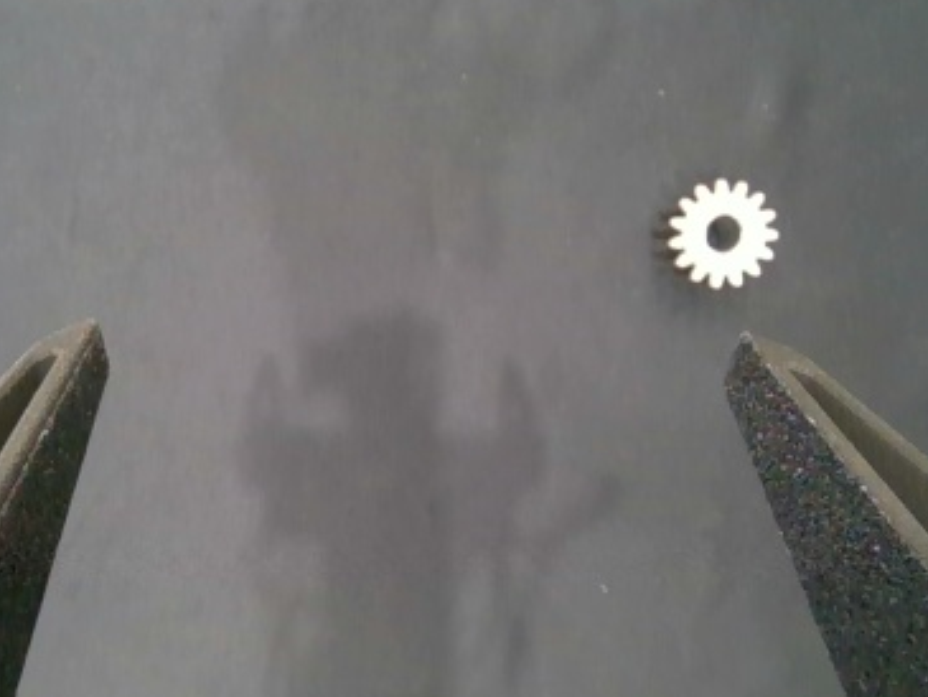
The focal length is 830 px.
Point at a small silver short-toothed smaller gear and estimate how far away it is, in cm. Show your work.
Pixel: (723, 209)
Endpoints: (672, 234), (776, 234)
Span in the image = 776 - 672 = 104 px
True span ≈ 4.1 cm
Depth = focal length × true span / span in the image = 830 × 4.1 / 104 = 32.7 cm
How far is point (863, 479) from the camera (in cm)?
9.1
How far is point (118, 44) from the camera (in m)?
0.360
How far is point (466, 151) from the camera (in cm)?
35.7
